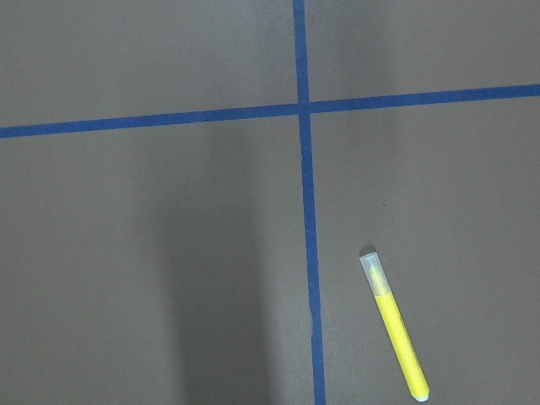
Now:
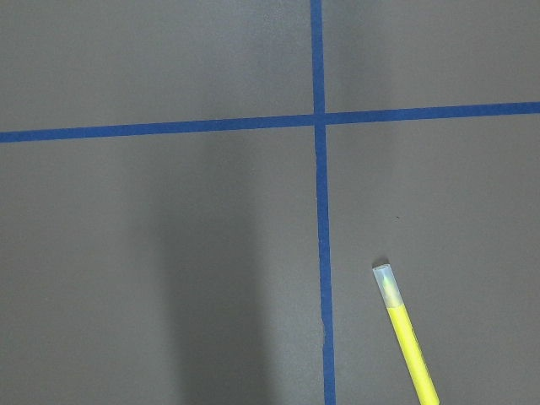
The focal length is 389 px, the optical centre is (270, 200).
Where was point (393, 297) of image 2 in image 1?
[380, 285]
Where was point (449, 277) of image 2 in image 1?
[437, 264]
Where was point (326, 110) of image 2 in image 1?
[311, 99]
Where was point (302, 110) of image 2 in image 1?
[286, 99]
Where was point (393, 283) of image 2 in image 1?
[380, 271]
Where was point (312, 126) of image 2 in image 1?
[297, 115]
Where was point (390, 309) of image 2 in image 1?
[377, 297]
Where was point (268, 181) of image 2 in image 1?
[254, 171]
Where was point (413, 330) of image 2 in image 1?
[401, 318]
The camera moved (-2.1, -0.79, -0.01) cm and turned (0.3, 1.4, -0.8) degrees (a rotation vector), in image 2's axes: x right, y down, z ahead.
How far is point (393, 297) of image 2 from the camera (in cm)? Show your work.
In image 1: (380, 285)
Lens distortion: small
Without the rotation = (380, 285) rotated by (-0.3, -1.4, 0.8) degrees = (369, 288)
Parallax in x = 369 - 393 = -24 px
Pixels from centre = 369 - 270 = 99 px
Depth = (focal length * move right - pixels from centre * move ahead) / parallax = (389 * (-2.1) - 99 * (-0.01)) / (-24) = (-816.9 - (-0.99)) / (-24) = -815.91 / (-24) = 34.0 cm
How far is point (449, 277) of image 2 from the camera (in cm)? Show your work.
In image 1: (437, 264)
Lens distortion: small
Without the rotation = (437, 264) rotated by (-0.3, -1.4, 0.8) degrees = (425, 268)
Parallax in x = 425 - 449 = -24 px
Pixels from centre = 425 - 270 = 155 px
Depth = (focal length * move right - pixels from centre * move ahead) / parallax = (389 * (-2.1) - 155 * (-0.01)) / (-24) = (-816.9 - (-1.55)) / (-24) = -815.35 / (-24) = 34.0 cm
